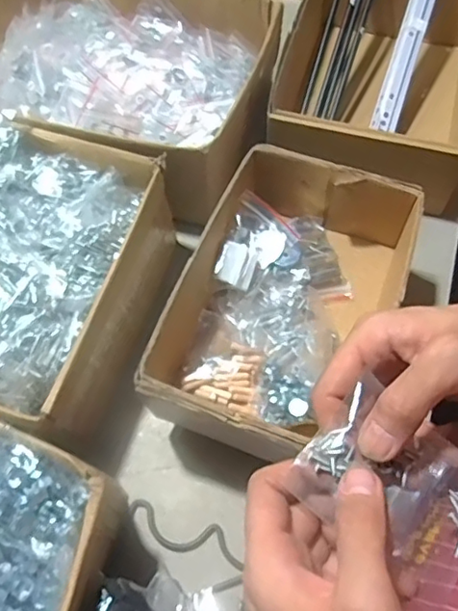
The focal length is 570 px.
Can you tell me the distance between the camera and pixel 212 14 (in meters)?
0.662

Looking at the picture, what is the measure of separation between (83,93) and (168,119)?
94 millimetres

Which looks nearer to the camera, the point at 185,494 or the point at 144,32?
the point at 185,494

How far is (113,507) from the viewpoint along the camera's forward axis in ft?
1.535

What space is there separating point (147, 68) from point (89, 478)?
1.483 ft

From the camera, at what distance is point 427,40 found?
2.439 feet

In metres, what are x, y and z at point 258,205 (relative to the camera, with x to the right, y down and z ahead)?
(0.027, -0.093, 0.526)

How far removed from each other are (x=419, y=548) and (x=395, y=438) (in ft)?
0.261

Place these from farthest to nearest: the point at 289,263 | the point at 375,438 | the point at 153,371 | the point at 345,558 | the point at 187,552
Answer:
the point at 289,263 > the point at 187,552 > the point at 153,371 > the point at 375,438 > the point at 345,558

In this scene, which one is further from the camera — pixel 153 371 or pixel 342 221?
pixel 342 221

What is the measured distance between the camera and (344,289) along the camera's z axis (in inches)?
21.48

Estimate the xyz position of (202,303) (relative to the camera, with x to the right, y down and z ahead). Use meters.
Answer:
(-0.023, -0.002, 0.501)

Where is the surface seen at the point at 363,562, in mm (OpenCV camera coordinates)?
(56, 106, 241)

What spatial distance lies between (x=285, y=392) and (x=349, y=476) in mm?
186

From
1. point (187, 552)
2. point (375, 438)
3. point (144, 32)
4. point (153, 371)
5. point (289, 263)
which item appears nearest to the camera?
point (375, 438)

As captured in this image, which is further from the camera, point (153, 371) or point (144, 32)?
point (144, 32)

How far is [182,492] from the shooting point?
20.15 inches

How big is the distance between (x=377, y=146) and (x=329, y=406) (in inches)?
13.57

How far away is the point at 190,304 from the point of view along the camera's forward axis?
0.483 meters

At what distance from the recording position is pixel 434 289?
59.0 cm

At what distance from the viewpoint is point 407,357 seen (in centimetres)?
30.0

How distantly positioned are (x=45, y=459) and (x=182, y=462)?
0.146m

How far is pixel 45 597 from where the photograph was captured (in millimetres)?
393
